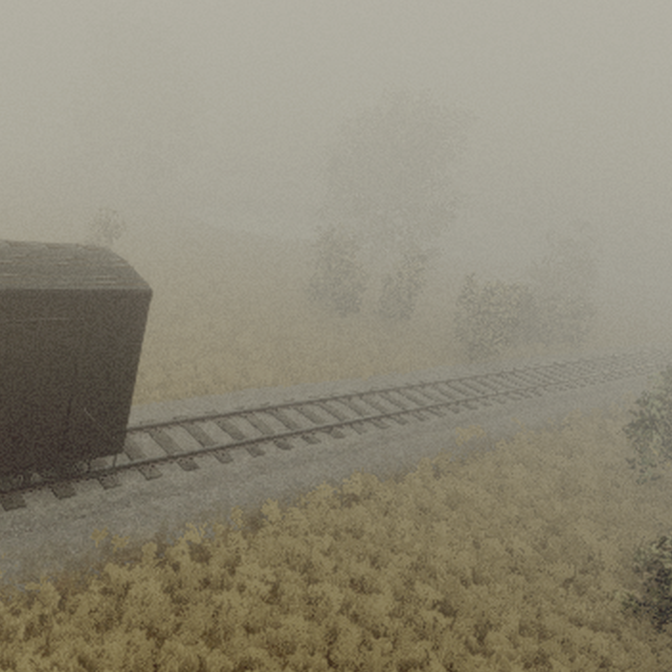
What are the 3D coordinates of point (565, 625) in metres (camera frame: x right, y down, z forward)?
(4.65, 5.80, 14.14)

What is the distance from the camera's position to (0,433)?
11.2 m

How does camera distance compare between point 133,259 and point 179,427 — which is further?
point 133,259

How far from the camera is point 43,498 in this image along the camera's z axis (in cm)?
1305

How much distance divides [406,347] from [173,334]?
11688 mm

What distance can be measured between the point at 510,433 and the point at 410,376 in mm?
4761

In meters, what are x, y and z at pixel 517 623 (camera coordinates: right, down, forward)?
(3.58, 5.63, 13.71)

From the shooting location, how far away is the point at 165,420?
17479mm

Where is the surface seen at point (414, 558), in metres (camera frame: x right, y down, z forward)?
(1.73, 5.00, 15.36)

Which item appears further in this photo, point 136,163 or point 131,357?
point 136,163

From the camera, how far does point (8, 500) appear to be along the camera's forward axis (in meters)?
12.6

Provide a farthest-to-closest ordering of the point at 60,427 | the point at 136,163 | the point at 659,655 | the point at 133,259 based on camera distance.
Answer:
the point at 136,163 → the point at 133,259 → the point at 659,655 → the point at 60,427

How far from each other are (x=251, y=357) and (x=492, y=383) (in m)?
10.7

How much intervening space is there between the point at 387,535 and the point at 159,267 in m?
23.3

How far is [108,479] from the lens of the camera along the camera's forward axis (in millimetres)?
14158

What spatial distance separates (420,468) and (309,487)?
422cm

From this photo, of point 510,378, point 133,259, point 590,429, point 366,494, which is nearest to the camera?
point 366,494

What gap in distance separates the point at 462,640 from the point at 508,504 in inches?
236

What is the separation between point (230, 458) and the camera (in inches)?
645

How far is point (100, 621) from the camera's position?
10.9m

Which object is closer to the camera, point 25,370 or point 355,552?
point 25,370
